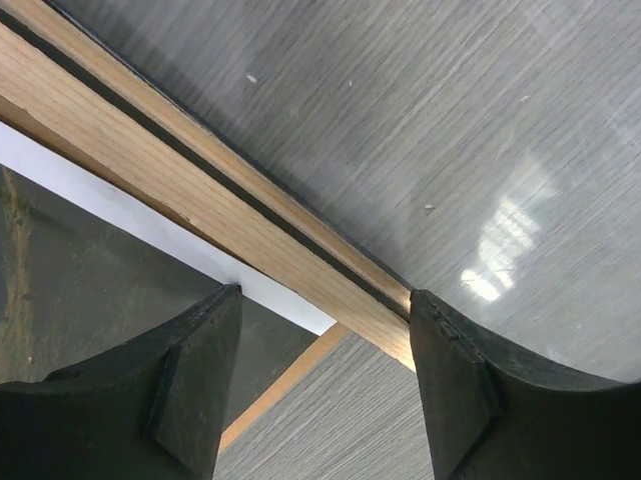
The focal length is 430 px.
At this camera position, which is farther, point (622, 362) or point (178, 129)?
point (622, 362)

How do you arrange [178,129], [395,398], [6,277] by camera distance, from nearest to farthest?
[178,129], [6,277], [395,398]

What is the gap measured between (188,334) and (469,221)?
4.01 inches

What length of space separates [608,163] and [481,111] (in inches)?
2.11

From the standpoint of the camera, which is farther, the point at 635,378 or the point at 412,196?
the point at 635,378

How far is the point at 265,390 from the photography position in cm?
17.8

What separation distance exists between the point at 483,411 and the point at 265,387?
11.9cm

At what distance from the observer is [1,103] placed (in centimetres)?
11.3

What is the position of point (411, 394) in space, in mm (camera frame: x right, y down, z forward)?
(42, 71, 196)

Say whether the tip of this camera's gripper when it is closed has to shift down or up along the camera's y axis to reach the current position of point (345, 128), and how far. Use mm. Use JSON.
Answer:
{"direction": "up", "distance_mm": 52}

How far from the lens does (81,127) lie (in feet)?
0.337

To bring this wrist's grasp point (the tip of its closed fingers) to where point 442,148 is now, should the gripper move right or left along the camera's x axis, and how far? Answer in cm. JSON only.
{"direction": "right", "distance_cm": 3.8}

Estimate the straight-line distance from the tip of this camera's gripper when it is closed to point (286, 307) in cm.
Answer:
1.6

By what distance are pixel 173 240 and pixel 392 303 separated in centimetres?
7.4

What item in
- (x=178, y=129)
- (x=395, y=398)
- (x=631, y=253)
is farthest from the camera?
(x=395, y=398)

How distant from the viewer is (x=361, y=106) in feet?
0.414

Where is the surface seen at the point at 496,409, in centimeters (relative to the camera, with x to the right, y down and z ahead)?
(2.9, 2.8, 6.9)

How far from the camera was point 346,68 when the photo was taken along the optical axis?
0.395ft

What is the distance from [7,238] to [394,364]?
0.147m

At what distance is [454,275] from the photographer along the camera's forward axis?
16.3 centimetres

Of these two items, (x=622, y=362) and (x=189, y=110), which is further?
(x=622, y=362)

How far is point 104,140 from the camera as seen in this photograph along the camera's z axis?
105mm

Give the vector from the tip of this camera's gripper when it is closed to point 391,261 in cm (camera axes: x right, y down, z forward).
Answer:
(2.5, -1.1, 0.7)

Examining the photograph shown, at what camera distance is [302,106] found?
0.124 meters

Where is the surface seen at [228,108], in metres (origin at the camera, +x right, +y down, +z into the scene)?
(-0.026, -0.037, 0.123)

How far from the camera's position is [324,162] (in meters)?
0.134

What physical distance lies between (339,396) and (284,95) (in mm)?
130
